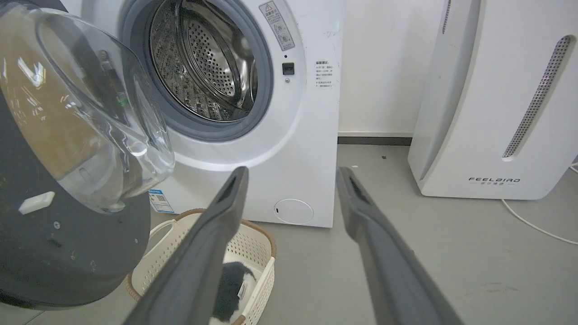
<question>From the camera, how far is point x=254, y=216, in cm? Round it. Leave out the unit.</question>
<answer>69</answer>
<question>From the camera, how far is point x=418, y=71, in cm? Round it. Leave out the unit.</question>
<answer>84</answer>
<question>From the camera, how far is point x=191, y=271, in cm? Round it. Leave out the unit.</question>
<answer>6</answer>
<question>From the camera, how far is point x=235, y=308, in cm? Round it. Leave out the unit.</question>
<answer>43</answer>
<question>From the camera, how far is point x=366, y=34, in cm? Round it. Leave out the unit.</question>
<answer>80</answer>
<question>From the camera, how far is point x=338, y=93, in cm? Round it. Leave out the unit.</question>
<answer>42</answer>
